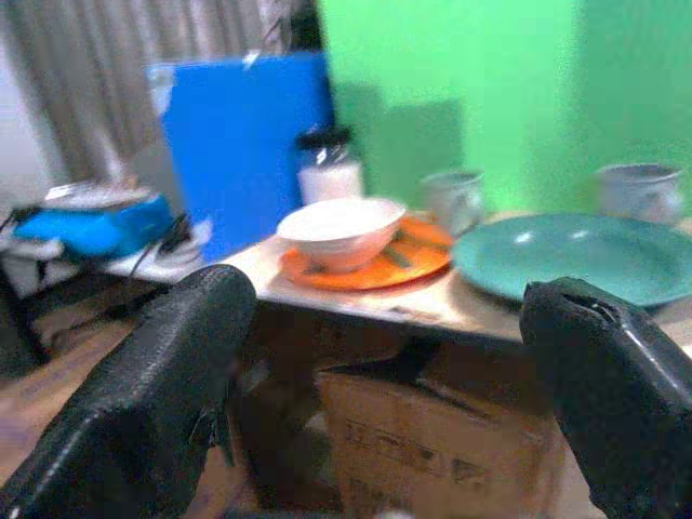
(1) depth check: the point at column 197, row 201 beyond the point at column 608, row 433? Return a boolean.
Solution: True
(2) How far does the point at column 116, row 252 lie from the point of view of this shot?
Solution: About 28.7 inches
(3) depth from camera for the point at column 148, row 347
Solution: About 2.6 inches
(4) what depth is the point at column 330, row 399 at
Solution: About 27.0 inches
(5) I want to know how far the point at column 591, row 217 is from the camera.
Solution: About 20.3 inches
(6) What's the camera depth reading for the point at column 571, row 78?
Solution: About 22.3 inches
